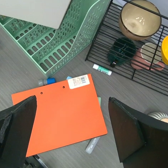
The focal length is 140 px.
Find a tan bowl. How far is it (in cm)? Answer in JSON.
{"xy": [139, 19], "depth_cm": 46.2}
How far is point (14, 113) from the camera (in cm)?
9.3
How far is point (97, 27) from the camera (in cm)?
49.5
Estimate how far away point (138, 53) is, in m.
0.51
